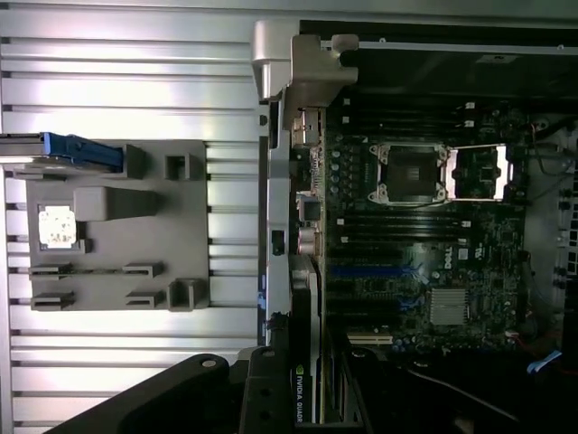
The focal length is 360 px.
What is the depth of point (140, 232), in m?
0.440
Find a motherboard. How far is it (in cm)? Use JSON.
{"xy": [424, 184], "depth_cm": 42.3}
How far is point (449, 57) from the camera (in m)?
0.293
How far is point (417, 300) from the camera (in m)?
0.433
